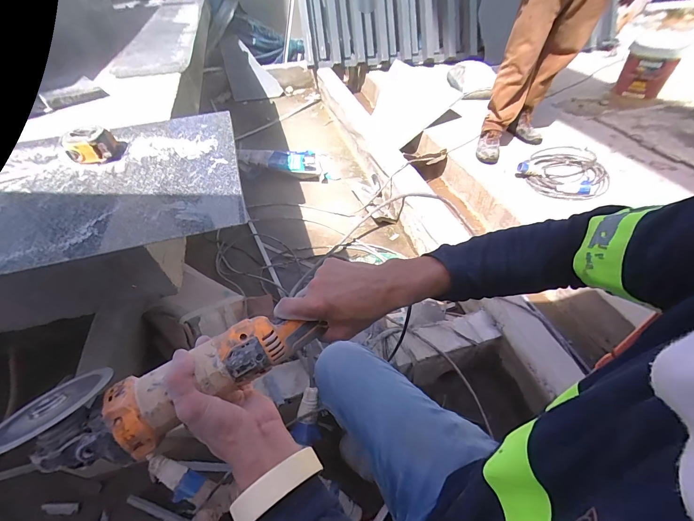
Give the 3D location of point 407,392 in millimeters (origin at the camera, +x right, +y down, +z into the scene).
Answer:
(99, 215, 526)

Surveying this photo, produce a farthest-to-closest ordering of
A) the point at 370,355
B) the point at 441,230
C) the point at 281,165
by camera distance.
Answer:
the point at 281,165
the point at 441,230
the point at 370,355

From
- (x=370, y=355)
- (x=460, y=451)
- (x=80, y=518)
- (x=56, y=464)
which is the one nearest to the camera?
(x=56, y=464)

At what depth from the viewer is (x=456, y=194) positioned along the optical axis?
1.816 metres

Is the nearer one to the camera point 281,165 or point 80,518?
point 80,518

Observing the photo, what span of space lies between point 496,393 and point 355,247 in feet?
2.647

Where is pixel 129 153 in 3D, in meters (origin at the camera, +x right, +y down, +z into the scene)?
(-0.378, -0.186, 0.563)

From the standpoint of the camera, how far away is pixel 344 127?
2.387 meters

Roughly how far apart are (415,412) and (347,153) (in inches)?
77.91

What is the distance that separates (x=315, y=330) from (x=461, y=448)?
284 mm

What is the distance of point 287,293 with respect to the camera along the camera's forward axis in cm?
127.3

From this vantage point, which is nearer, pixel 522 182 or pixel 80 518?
pixel 80 518

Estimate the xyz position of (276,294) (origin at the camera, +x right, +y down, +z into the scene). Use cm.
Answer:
(-27.6, 13.4, 127.6)

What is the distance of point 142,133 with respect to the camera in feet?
2.015

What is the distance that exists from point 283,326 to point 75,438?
0.700 feet

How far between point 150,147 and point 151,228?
238 mm

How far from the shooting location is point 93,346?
96.6 cm

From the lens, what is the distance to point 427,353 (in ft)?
2.876

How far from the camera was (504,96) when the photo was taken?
161.0 cm

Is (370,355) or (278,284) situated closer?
(370,355)

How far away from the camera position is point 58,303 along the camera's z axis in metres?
0.484

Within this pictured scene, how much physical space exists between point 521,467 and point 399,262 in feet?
0.732

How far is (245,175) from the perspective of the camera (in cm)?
184.4
